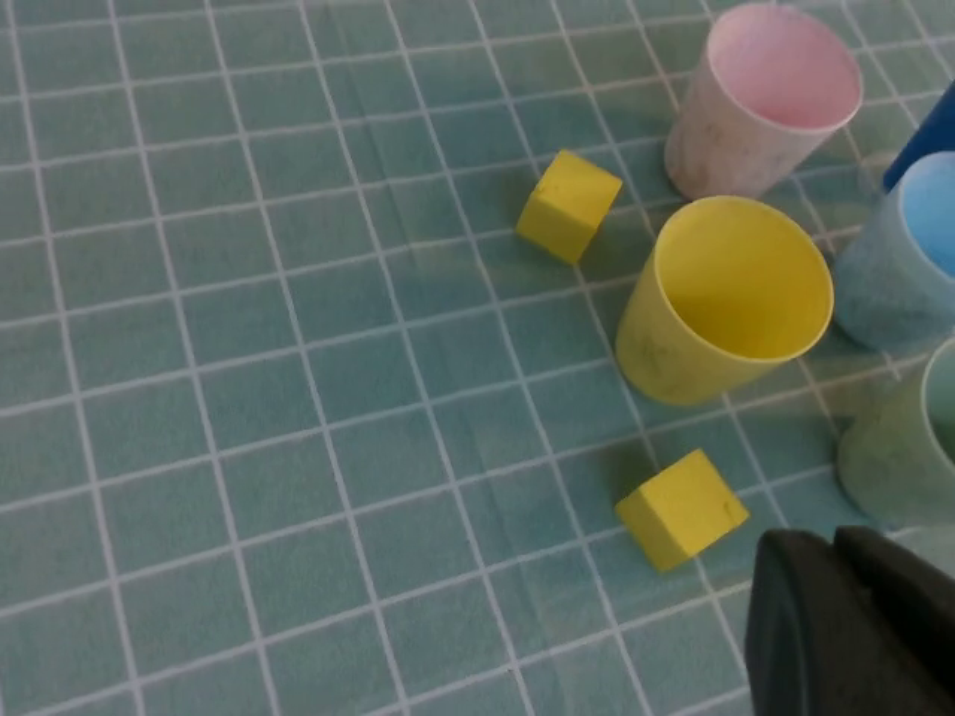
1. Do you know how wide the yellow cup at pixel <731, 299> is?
0.074m
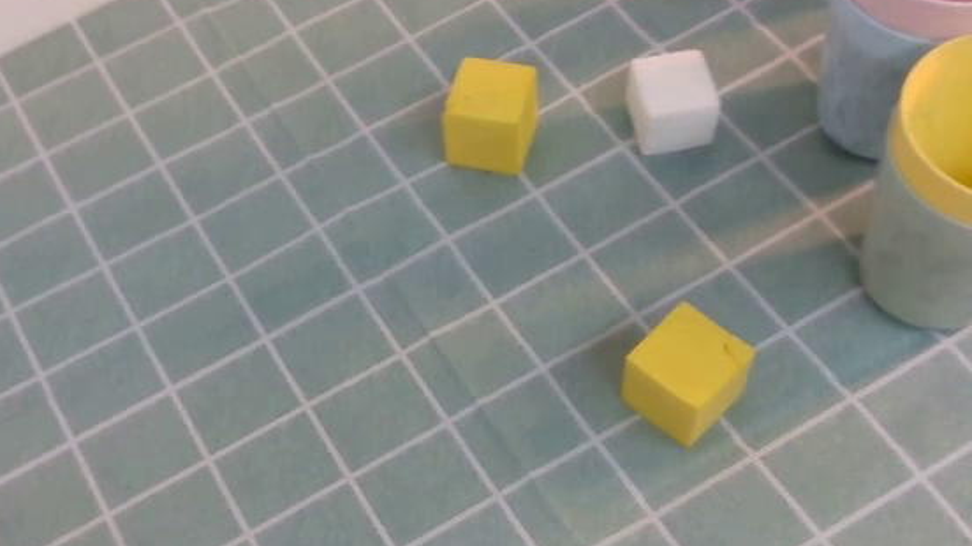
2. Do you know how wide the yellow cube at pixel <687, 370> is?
0.045m
